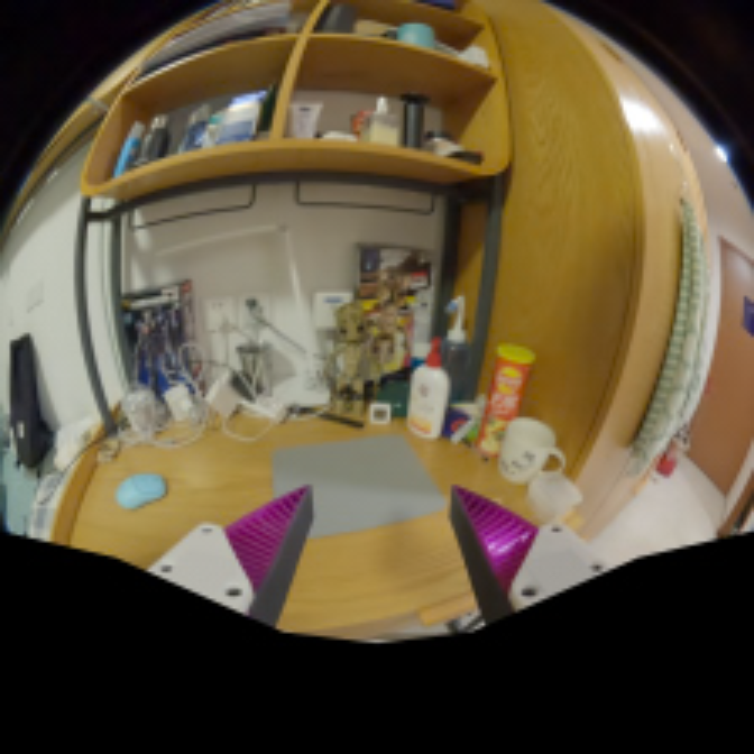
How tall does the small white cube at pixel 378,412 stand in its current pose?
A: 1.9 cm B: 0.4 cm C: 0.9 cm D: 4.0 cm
D

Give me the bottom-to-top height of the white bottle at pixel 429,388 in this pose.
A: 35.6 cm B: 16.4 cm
B

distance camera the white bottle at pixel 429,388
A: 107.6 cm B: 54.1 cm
B

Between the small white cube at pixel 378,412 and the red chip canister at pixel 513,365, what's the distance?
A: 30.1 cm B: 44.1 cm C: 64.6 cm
A

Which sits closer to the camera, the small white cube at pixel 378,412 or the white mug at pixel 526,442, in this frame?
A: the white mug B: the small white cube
A

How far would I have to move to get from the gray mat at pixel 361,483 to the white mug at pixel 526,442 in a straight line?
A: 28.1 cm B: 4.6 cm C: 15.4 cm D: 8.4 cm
A

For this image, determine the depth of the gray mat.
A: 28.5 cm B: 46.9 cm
B

